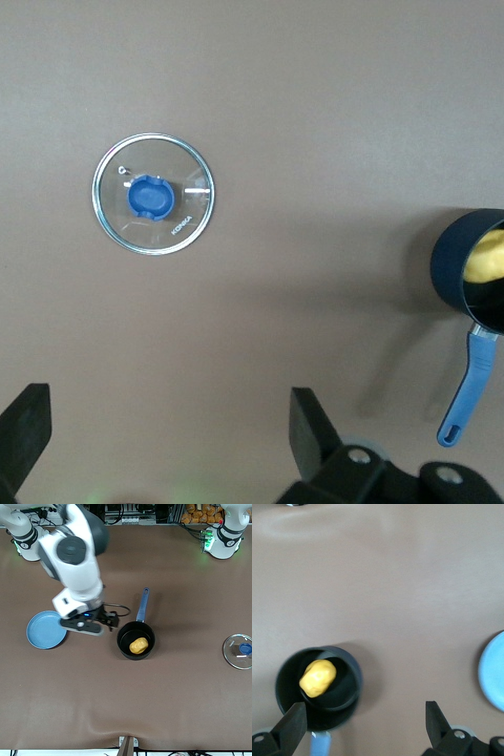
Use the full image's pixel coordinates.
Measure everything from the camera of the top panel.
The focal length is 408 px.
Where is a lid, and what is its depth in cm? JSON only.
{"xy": [154, 196], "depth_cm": 53.1}
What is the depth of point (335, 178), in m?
0.582
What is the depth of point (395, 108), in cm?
56.4
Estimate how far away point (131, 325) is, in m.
0.624
